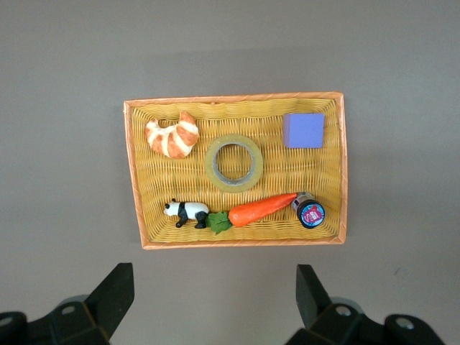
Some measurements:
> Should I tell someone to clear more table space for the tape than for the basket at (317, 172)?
No.
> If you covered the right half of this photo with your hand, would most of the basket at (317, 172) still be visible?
No.
